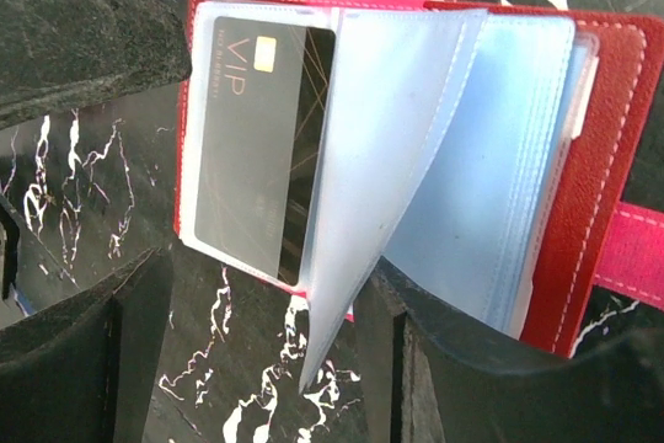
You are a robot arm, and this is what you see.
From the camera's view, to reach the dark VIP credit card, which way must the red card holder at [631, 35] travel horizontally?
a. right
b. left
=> b
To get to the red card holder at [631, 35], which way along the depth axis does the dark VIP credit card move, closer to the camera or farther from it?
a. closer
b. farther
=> a
